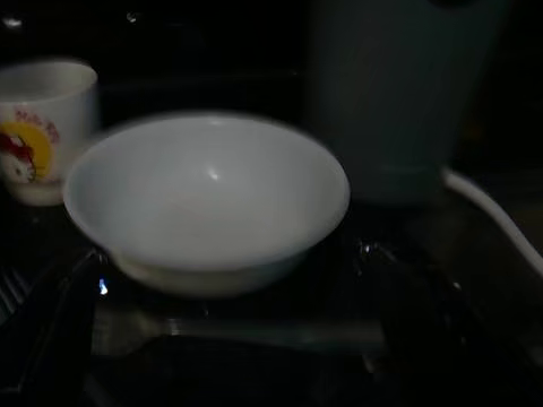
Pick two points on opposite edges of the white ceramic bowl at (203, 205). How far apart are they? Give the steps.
Actual span ≈ 15.2 cm
Opposite edges: (66, 205), (346, 205)
Span in the image = 346 - 66 = 280 px
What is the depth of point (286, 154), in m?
0.296
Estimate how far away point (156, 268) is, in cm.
21.7
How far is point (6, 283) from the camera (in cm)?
26.7
